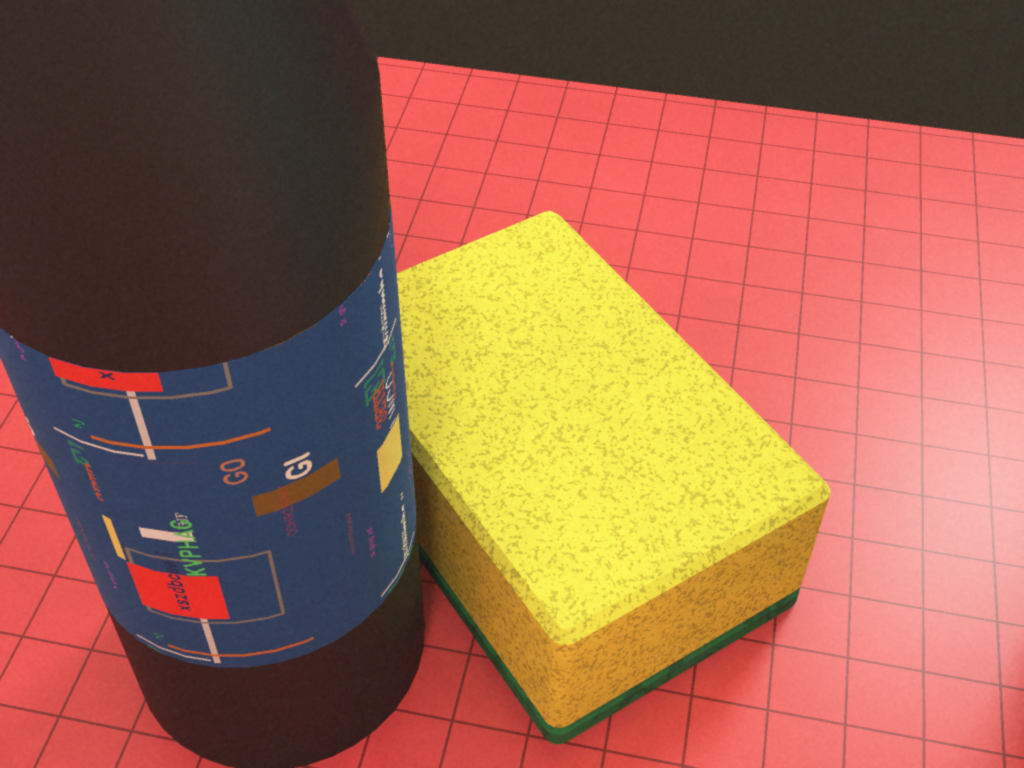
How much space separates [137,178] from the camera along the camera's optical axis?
0.478 ft

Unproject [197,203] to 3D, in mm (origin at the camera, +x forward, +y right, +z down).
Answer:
(149, -36, -21)

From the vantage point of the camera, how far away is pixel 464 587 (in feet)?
0.856

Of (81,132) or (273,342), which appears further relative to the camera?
(273,342)

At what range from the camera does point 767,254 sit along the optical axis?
0.352 m

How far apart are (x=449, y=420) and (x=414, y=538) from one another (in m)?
0.029

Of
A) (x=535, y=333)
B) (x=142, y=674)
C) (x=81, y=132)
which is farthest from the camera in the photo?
(x=535, y=333)

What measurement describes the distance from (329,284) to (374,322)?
0.017 metres

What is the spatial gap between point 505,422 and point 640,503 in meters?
0.032

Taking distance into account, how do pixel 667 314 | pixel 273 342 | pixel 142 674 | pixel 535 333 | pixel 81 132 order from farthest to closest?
pixel 667 314
pixel 535 333
pixel 142 674
pixel 273 342
pixel 81 132

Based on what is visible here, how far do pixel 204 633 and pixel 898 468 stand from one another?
0.169 m

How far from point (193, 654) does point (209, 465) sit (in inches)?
2.10

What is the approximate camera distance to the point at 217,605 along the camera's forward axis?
0.207m

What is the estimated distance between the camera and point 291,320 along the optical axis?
6.61 inches

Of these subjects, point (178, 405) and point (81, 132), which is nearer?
point (81, 132)

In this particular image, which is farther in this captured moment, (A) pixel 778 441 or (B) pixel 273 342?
(A) pixel 778 441

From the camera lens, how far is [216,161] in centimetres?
14.8

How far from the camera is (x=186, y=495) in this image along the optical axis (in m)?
0.185

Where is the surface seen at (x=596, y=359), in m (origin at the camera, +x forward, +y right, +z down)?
(0.269, 0.018, -0.005)

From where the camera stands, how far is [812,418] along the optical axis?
0.312 metres

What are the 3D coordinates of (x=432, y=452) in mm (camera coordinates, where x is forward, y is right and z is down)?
(252, -16, 13)

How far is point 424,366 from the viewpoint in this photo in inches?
10.52

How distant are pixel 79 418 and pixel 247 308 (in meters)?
0.032
